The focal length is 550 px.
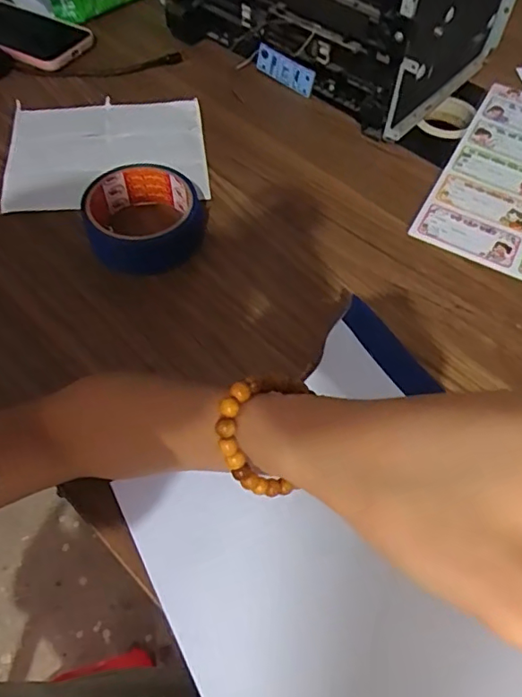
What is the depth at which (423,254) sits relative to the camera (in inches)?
17.85

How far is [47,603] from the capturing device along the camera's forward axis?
0.96 meters

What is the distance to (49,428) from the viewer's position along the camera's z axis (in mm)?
277

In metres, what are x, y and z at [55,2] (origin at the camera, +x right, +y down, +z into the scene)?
(-0.221, -0.371, 0.587)

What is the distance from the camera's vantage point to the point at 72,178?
0.48 meters

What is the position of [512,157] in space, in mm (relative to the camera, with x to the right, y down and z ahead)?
(242, -184, 527)

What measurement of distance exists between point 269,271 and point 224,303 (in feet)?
0.15

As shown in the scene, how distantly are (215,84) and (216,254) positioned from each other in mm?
193

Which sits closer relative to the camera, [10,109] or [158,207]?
[158,207]

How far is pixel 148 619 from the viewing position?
959 millimetres

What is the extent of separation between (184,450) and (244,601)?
131 mm

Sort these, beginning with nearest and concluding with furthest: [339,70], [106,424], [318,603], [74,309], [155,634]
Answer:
[106,424] → [318,603] → [74,309] → [339,70] → [155,634]

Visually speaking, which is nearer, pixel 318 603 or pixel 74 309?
pixel 318 603

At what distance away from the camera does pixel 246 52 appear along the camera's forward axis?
1.845 ft

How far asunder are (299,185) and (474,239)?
0.16 meters

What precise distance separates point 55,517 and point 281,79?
862 mm

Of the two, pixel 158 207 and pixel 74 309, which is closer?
pixel 74 309

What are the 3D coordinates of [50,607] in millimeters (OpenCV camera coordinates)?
(-369, 455, 961)

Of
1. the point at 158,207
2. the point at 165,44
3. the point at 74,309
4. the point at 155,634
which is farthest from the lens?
the point at 155,634

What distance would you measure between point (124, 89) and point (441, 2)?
30.2 centimetres

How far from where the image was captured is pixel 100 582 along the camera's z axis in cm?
98.5

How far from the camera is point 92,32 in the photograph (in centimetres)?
59.6

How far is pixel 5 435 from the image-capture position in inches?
10.88
